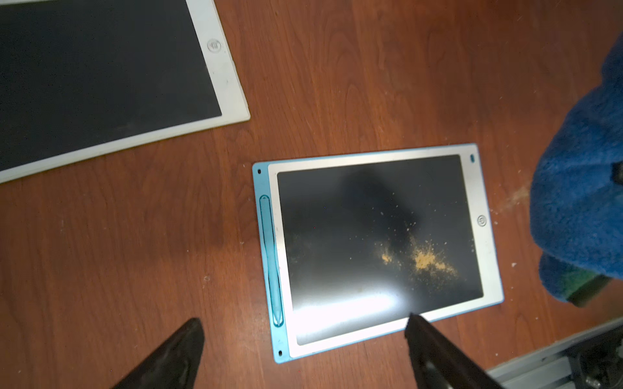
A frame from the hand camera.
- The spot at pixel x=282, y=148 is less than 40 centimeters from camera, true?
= Yes.
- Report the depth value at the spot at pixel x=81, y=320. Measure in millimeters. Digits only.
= 190
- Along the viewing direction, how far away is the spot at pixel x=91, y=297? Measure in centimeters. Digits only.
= 19.3
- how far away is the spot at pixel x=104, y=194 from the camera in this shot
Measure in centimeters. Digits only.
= 20.2
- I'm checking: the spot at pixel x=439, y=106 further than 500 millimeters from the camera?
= No.
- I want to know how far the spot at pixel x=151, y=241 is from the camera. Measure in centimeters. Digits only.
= 20.6
